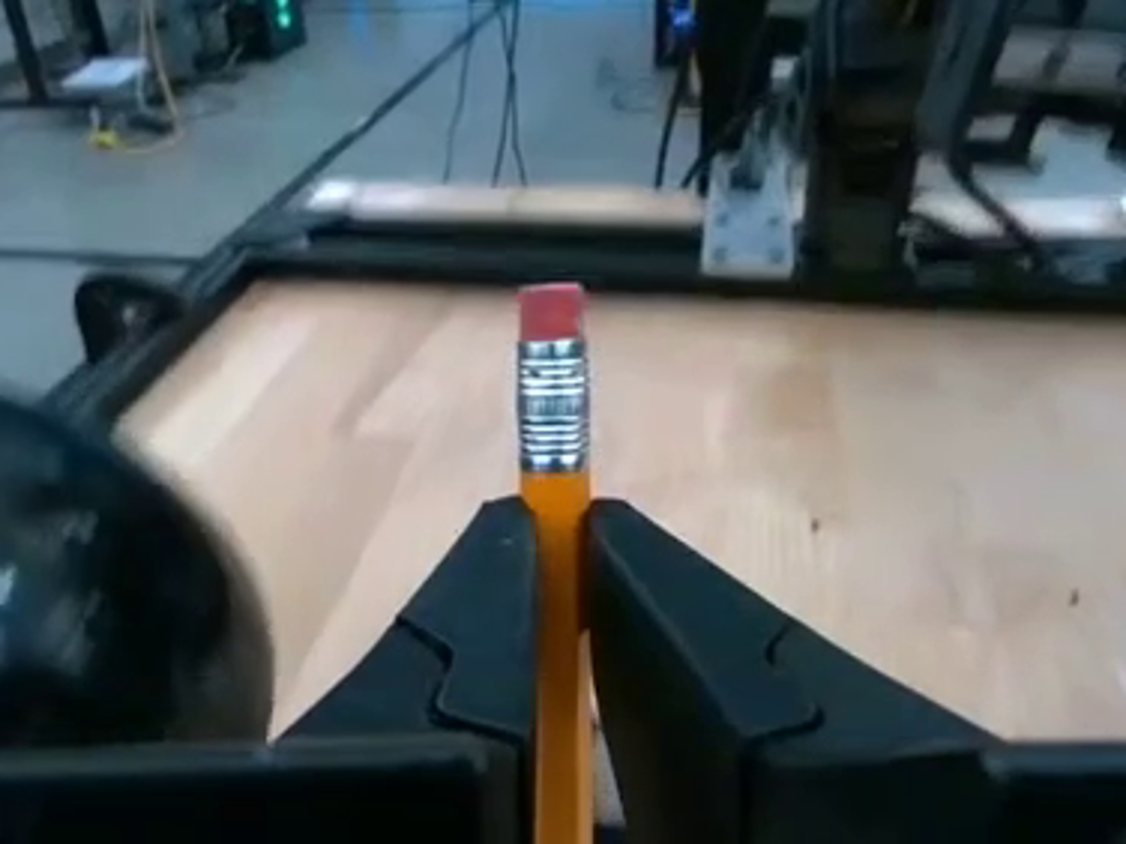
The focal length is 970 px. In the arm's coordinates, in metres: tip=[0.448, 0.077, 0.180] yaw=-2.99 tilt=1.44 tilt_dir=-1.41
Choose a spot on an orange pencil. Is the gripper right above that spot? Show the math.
Orange pencil: at (552, 462)
Where the gripper would land: (555, 532)
Error right in the image ≈ 0.000 m
Error up in the image ≈ -0.001 m
Image right, in the arm's axes = (cos(yaw), sin(yaw)) = (cos(-2.99), sin(-2.99)) = (-0.989, -0.151)
Image up, in the arm's axes = (-sin(yaw), cos(yaw)) = (0.151, -0.989)
Move = error right × image right + error up × image up = 0.000 × (-0.989, -0.151) + (-0.001) × (0.151, -0.989) = (0.000, 0.001) m
Goal = tip + move = (0.448, 0.077) + (0.000, 0.001) = (0.448, 0.078) m
Distance to move = √(0.000² + 0.001²) = 0.001 m
Lined up (within 0.02 m)? 0.001 < 0.02, so yes
